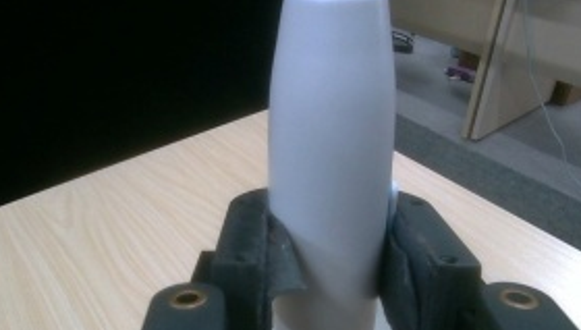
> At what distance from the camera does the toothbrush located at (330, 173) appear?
Approximately 83mm.
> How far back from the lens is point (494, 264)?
Approximately 397mm.
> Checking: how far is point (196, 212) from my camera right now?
Approximately 453mm.
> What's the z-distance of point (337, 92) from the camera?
Approximately 79mm.
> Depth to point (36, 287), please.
Approximately 374mm.
